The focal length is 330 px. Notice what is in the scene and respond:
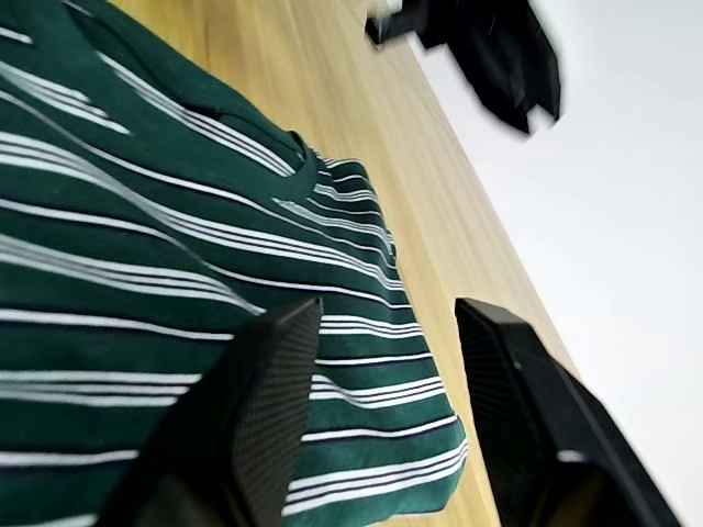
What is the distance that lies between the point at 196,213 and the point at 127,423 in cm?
10.0

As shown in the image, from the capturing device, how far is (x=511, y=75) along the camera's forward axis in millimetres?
175

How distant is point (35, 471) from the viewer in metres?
0.09

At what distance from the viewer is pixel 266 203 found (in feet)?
0.69

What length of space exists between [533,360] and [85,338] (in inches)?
5.42

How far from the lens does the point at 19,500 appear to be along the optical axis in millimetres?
88

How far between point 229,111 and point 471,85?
147mm

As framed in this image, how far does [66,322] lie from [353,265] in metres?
0.16

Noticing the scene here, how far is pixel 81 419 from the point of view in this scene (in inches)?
4.21

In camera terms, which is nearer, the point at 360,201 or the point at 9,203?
the point at 9,203

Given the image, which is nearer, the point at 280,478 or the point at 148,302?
the point at 280,478

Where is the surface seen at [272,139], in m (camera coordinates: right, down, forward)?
(-0.058, -0.101, 0.236)

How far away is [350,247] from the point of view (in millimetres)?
252

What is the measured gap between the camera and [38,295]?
109mm

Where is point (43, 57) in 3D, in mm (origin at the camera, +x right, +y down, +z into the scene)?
(-141, -102, 147)

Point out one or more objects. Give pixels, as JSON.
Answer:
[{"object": "striped cloth", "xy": [166, 243]}]

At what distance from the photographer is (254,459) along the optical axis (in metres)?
0.06

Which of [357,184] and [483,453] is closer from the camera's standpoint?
[483,453]
